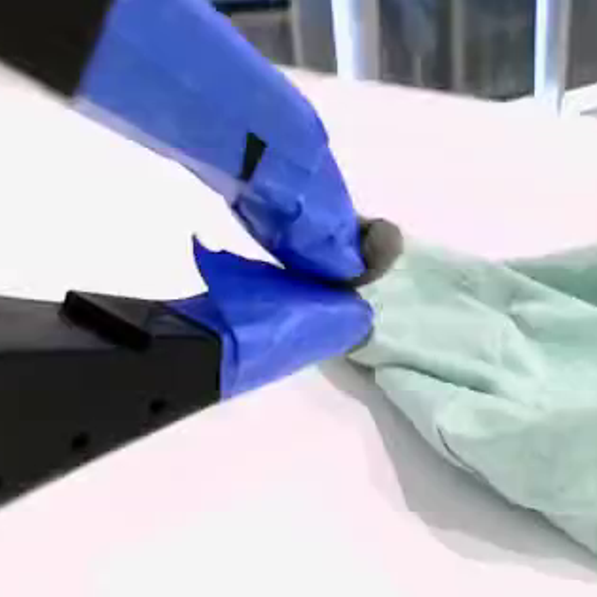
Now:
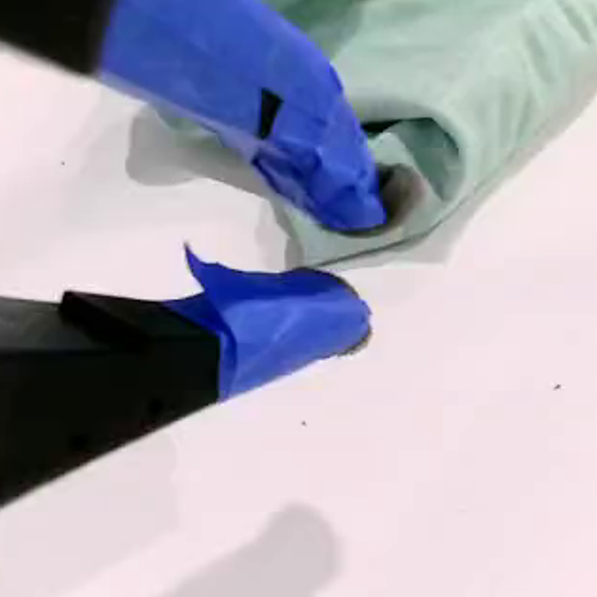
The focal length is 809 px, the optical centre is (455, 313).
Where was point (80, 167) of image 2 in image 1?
[258, 414]
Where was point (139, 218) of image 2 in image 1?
[302, 475]
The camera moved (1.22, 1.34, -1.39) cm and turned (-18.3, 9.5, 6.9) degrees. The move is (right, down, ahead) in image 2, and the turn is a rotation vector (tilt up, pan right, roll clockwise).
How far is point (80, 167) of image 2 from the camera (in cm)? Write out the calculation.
Same point in image 1: (258, 414)
Lens distortion: too large to triangulate
Depth ≈ 24.0 cm
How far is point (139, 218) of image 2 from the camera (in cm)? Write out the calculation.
Same point in image 1: (302, 475)
Lens distortion: too large to triangulate
Depth ≈ 22.0 cm
